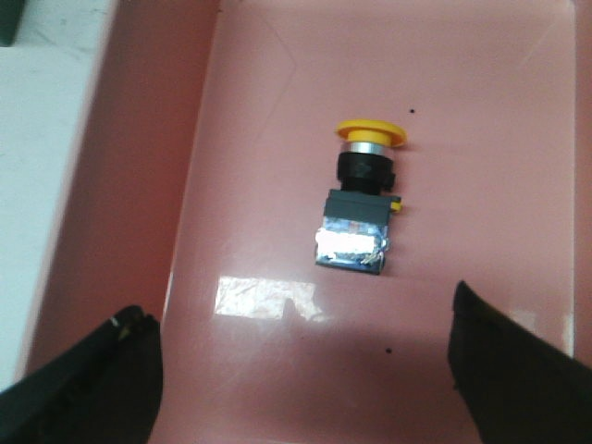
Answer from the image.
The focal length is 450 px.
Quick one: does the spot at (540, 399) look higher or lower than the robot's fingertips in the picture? The spot at (540, 399) is lower in the picture.
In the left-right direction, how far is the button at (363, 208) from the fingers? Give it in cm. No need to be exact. About 3 cm to the right.
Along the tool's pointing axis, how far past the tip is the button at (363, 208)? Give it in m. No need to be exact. Close to 0.12 m.
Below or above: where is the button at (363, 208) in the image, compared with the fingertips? The button at (363, 208) appears above the fingertips in the image.
